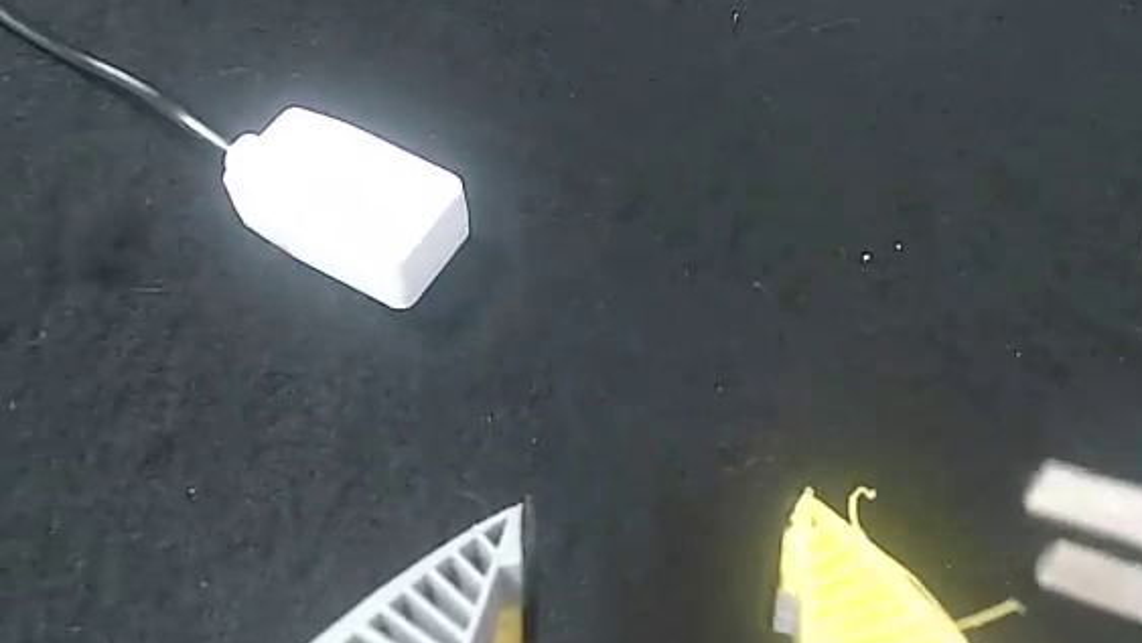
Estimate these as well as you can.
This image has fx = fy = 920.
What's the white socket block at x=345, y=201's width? Roughly 1.3 inches.
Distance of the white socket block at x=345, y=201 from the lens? It's about 8.0 inches away.
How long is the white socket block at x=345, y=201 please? Looks like 2.2 inches.
